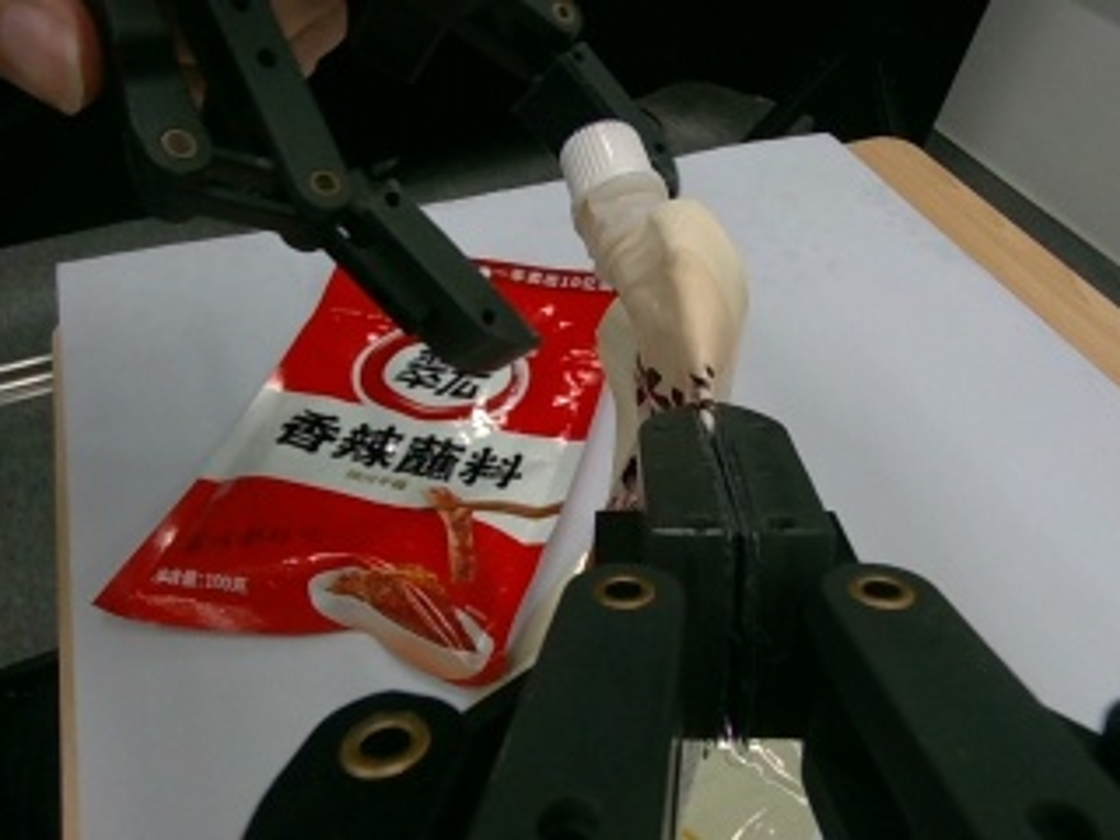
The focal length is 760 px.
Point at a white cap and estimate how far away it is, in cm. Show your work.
Position in the image: (600, 152)
Edge pixels: (562, 170), (641, 142)
Span in the image = sqrt((641 - 562)^2 + (170 - 142)^2) = 84 px
Real span: about 1.9 cm
Distance = focal length * real span / span in the image = 760 * 1.9 / 84 = 17.2 cm
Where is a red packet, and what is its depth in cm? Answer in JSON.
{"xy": [365, 516], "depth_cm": 29.8}
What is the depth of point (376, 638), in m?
0.284
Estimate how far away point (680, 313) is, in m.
0.144
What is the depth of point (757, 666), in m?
0.080
